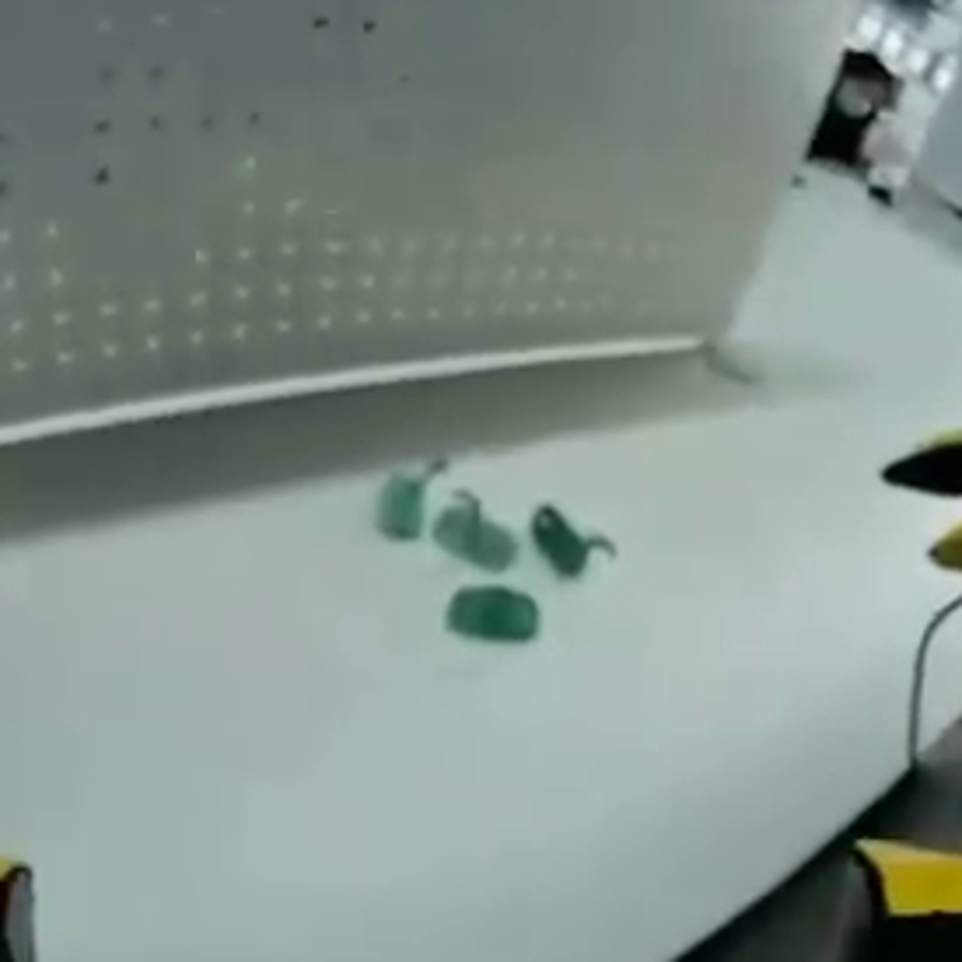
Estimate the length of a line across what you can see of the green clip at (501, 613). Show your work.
True size ≈ 4.6 cm
Edges: (449, 613), (540, 613)
Size in pixels = 540 − 449 = 91 px
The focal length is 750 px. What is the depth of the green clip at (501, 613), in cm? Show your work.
Distance = focal length × true size ÷ size in pixels = 750 × 4.6 ÷ 91 = 37.9 cm
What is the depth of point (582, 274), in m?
0.513
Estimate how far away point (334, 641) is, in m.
0.342
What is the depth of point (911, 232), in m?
1.441
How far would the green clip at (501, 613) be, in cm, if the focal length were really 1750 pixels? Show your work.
Distance = focal length × true size ÷ size in pixels = 1750 × 4.6 ÷ 91 = 88.5 cm
